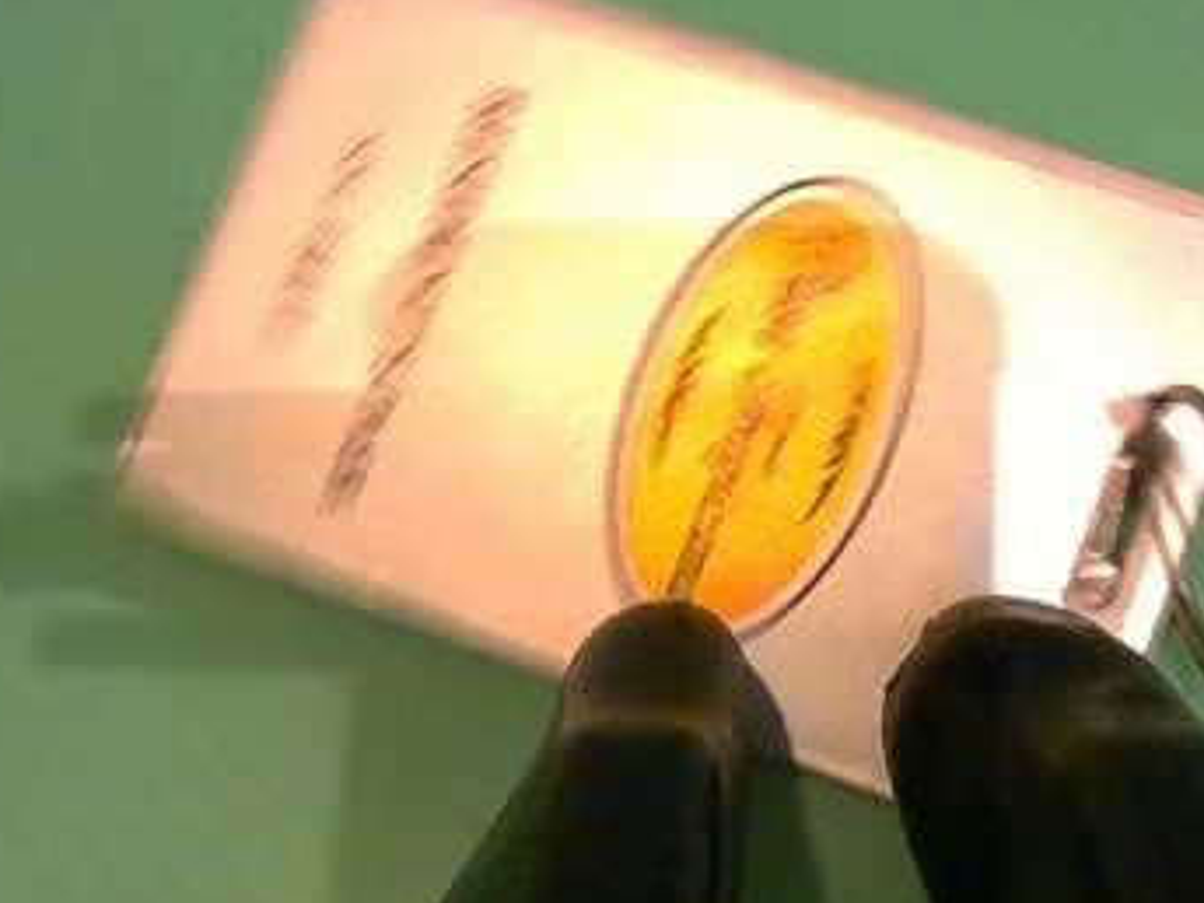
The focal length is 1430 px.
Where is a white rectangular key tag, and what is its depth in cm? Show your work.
Location: (694, 358)
Edges: (618, 608), (811, 79)
Apparent size = sqrt((811 - 618)^2 + (608 - 79)^2) = 563 px
Physical size ≈ 4.6 cm
Depth = focal length * physical size / apparent size = 1430 * 4.6 / 563 = 11.7 cm
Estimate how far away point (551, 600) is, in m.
0.108
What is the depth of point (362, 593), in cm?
11.0
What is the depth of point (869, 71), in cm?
12.3
